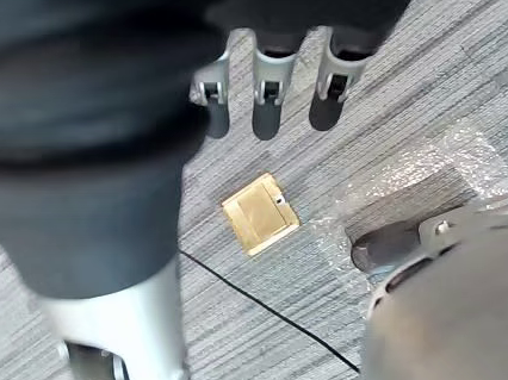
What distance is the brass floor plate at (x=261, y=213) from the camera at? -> 64.9 cm.
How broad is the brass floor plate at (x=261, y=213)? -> 11.6 cm.
